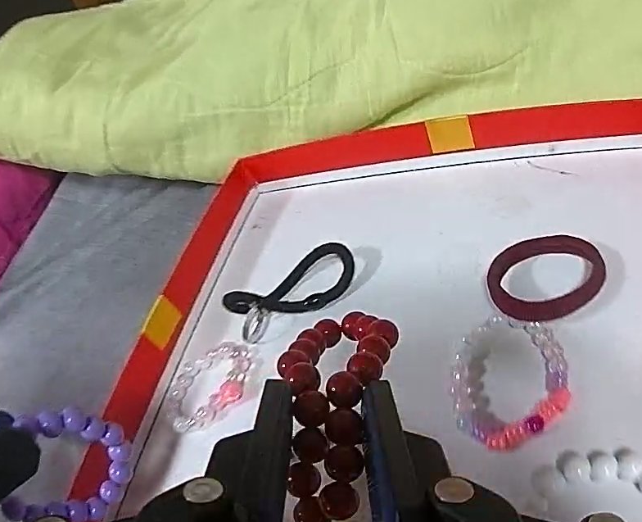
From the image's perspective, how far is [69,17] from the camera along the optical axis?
18.25 inches

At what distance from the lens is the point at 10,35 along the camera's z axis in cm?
43.8

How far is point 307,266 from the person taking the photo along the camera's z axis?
0.852 ft

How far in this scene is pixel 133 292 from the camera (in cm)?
32.7

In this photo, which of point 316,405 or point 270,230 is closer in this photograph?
point 316,405

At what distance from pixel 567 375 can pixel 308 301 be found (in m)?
0.125

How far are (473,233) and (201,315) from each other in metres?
0.153

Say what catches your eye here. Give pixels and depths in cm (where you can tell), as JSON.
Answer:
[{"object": "dark red bead bracelet", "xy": [333, 407]}, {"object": "metal ring", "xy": [255, 324]}, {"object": "white bead bracelet", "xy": [636, 493]}, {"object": "maroon hair band", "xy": [546, 278]}, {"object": "pink bead", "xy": [210, 391], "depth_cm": 23.4}]

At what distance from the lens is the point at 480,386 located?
7.03 inches

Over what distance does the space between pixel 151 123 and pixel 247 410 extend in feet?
0.733

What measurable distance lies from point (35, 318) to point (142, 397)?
7.25 inches

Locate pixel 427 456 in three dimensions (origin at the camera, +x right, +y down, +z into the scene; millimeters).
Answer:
(21, 39, 93)

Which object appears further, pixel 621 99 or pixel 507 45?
pixel 507 45

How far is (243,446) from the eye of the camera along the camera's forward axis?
0.096 metres

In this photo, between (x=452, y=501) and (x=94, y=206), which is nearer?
(x=452, y=501)

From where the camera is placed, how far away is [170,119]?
33.4 cm

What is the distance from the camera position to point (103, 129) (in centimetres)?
34.9

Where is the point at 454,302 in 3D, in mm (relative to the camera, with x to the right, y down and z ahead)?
(58, 18, 213)
